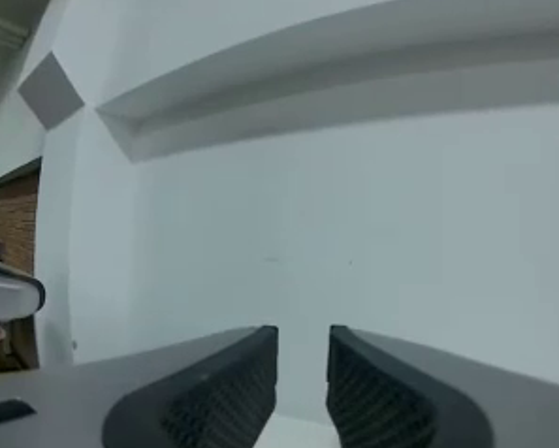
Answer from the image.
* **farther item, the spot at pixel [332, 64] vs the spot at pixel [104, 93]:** the spot at pixel [104, 93]
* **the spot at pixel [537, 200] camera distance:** 378 mm
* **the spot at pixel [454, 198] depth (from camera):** 455 mm
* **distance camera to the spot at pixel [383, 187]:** 523 mm
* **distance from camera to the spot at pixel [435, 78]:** 465 mm
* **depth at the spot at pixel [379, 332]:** 523 mm
